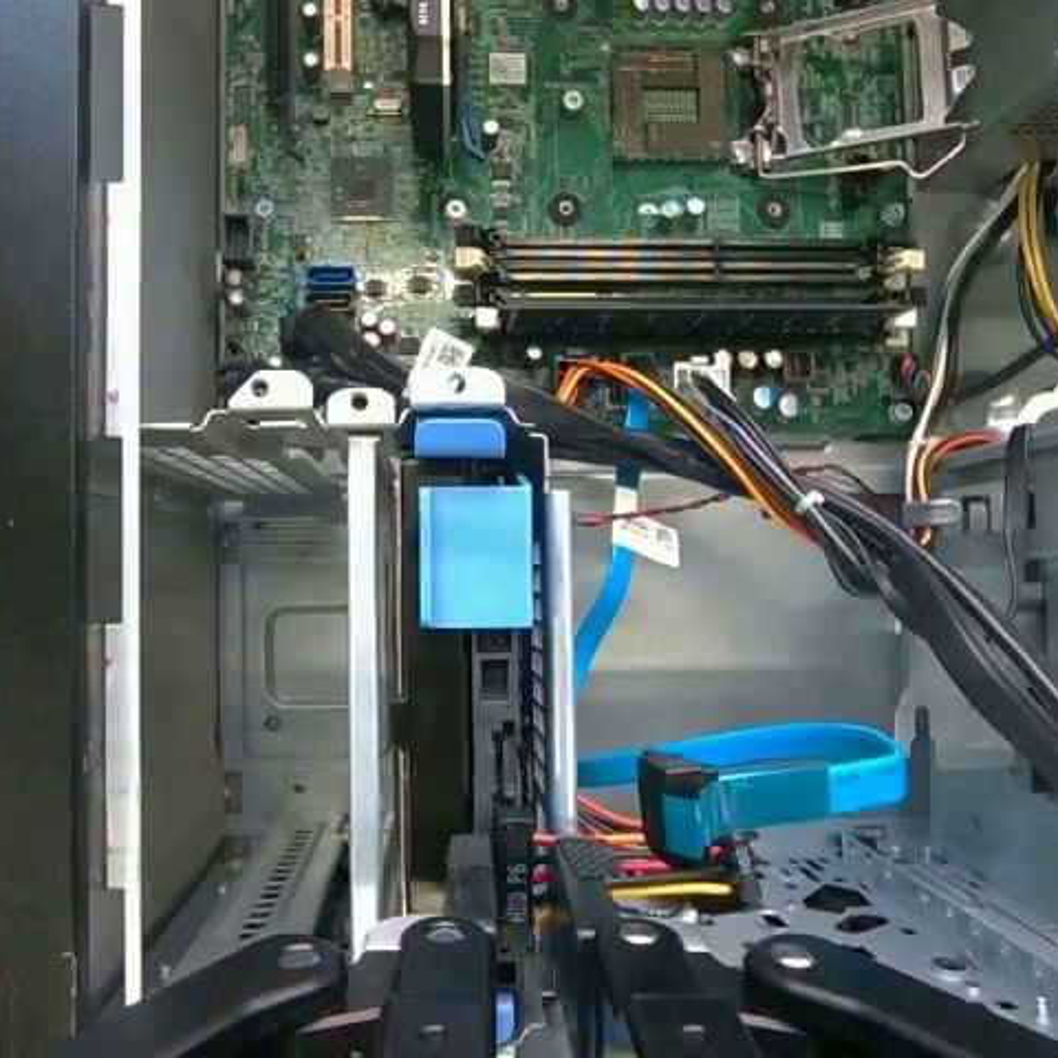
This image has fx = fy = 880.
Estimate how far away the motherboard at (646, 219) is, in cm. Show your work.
Actual size ≈ 24.1 cm
Edges: (223, 219), (909, 219)
Size in pixels = 909 − 223 = 686 px
Depth = focal length × actual size ÷ size in pixels = 880 × 24.1 ÷ 686 = 30.9 cm
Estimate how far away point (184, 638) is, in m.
0.261
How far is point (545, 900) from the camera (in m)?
0.156
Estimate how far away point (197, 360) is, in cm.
26.0
